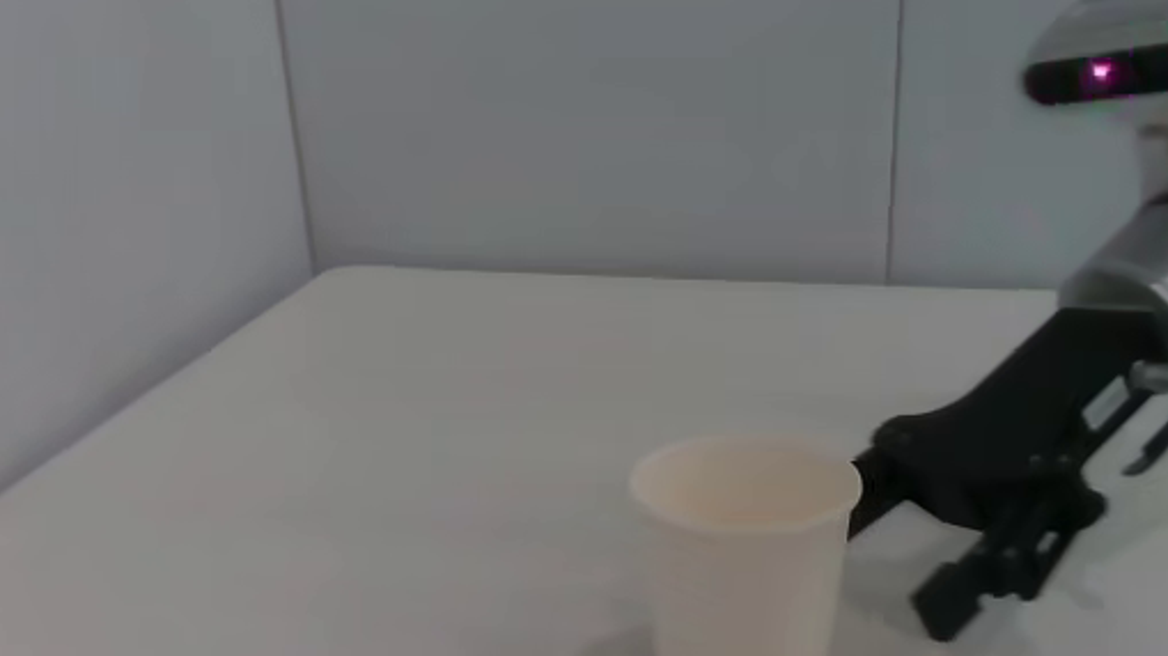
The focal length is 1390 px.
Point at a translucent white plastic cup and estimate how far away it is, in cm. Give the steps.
Position in the image: (769, 551)
Endpoints: (650, 589), (838, 589)
Apparent size = 838 - 650 = 188 px
Physical size ≈ 5.7 cm
Depth = focal length × physical size / apparent size = 1390 × 5.7 / 188 = 42.1 cm
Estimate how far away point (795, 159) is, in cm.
86.4
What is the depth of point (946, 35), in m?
0.813
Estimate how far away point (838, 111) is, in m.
0.845
